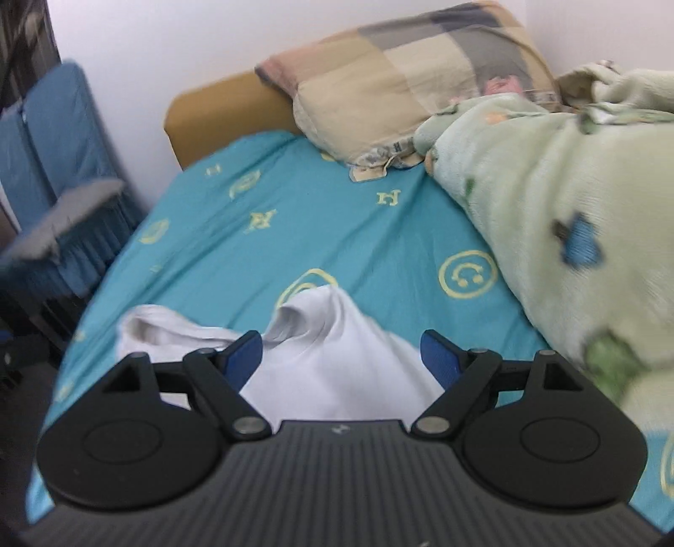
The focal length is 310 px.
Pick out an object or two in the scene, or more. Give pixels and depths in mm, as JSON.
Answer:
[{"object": "green blanket", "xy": [569, 219], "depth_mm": 205}]

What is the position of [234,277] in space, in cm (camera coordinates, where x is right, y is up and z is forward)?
(-13.6, -2.1, 38.0)

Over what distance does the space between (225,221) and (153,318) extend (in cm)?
21.9

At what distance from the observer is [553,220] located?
223mm

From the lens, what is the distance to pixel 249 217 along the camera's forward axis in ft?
1.56

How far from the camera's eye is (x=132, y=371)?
72 millimetres

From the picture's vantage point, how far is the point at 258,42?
27.54 inches

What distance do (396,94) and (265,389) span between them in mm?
560

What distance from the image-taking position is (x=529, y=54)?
547mm

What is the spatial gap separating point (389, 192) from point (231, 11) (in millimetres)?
721

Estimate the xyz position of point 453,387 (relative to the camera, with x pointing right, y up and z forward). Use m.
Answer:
(0.028, -0.032, 0.071)

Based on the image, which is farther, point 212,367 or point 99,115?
point 99,115

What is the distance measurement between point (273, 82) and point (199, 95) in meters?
0.25

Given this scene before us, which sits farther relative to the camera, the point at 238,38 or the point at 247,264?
the point at 238,38

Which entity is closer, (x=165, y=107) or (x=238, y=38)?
(x=238, y=38)

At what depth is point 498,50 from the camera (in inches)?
21.60

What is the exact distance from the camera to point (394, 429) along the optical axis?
0.06 metres

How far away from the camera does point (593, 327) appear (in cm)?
18.0
